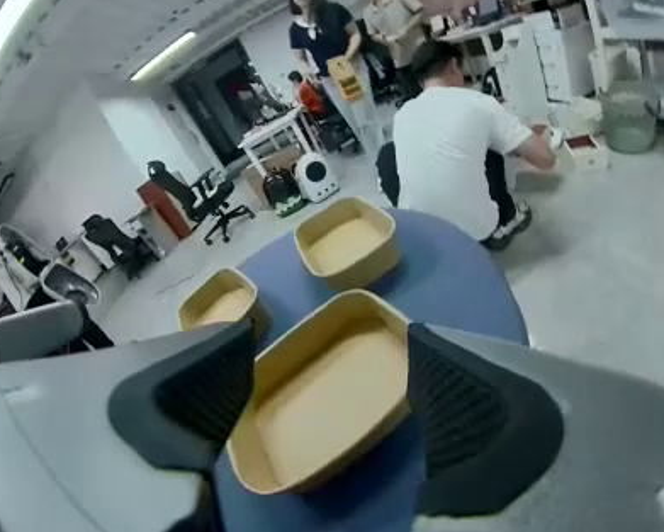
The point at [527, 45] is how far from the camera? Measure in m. 1.12
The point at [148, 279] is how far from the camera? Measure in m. 2.81
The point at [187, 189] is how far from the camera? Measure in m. 2.42
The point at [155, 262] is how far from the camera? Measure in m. 3.16
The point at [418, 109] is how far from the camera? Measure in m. 0.75
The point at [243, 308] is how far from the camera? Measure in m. 0.37
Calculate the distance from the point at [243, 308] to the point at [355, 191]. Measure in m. 1.74
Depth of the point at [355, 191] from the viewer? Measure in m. 1.96
